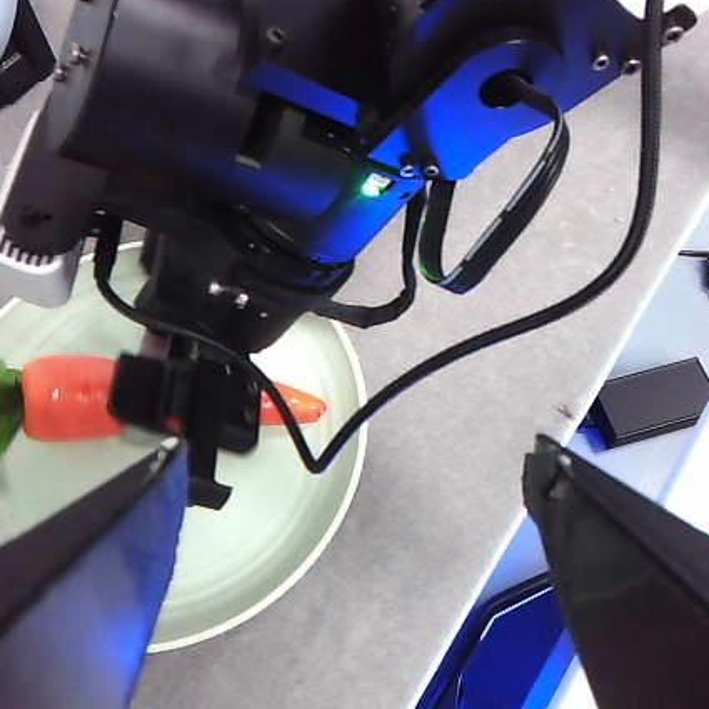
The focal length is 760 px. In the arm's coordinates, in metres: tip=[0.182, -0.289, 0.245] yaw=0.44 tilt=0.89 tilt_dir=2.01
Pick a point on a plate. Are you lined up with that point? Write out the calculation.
Plate: pixel (244, 551)
Spot straight below the gripper: (362, 640)
Gap right in the image ≈ -0.052 m
Gap up in the image ≈ 0.037 m
Image right, in the arm's axes = (cos(yaw), sin(yaw)) = (cos(0.44), sin(0.44)) = (0.905, 0.426)
Image up, in the arm's axes = (-sin(yaw), cos(yaw)) = (-0.426, 0.905)
Move = gap right × image right + gap up × image up = -0.052 × (0.905, 0.426) + 0.037 × (-0.426, 0.905) = (-0.063, 0.011) m
Target = tip + move = (0.182, -0.289) + (-0.063, 0.011) = (0.119, -0.278) m
Distance to move = √((-0.063)² + 0.011²) = 0.064 m
Lined up (within 0.02 m)? 0.064 ≥ 0.02, so no
